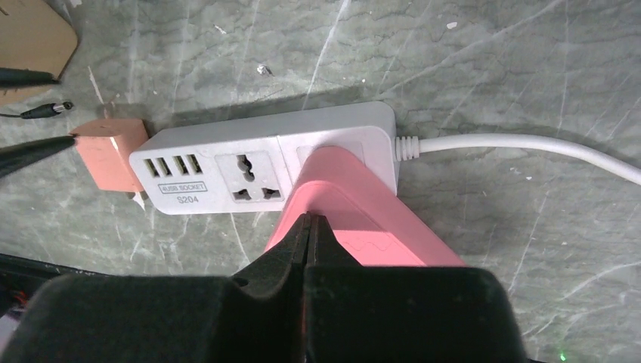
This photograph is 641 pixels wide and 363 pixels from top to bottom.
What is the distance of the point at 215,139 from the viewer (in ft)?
0.60

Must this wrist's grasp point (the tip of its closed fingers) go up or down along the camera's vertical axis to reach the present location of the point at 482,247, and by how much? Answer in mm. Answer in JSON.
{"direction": "down", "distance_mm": 27}

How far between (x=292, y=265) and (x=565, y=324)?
0.26 metres

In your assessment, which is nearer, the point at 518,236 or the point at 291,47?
the point at 291,47

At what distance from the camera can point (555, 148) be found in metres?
0.17

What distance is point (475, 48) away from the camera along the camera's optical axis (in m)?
0.15

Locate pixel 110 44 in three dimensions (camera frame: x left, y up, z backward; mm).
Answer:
(127, 80, -192)

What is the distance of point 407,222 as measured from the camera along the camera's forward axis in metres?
0.16

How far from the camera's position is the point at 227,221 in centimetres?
25.6

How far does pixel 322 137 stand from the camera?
0.16 m

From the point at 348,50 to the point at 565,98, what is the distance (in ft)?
0.36

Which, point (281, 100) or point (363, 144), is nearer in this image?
point (363, 144)

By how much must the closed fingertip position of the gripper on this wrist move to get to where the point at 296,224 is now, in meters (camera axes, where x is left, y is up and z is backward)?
(0.006, 0.002, 0.024)

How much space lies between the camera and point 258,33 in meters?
0.17

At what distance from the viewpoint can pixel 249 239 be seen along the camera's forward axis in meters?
0.26

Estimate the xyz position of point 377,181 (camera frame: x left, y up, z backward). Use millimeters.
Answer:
(-26, -1, -166)

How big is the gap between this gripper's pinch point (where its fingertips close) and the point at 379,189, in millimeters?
38

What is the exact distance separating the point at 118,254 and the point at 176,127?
0.18 m

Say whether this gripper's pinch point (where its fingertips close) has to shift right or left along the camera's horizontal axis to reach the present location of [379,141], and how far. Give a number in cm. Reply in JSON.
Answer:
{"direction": "right", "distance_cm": 3.1}

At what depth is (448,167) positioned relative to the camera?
0.19 m

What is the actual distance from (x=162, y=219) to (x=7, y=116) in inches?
4.83

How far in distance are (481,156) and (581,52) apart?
6.5 cm

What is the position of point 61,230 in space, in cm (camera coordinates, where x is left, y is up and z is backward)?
(25.5, -4.8, -31.2)

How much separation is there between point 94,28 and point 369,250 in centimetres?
19.9

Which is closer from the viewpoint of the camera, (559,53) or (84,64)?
(559,53)

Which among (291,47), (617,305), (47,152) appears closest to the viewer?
(47,152)

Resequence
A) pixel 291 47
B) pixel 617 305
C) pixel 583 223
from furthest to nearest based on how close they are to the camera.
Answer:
pixel 617 305 → pixel 583 223 → pixel 291 47
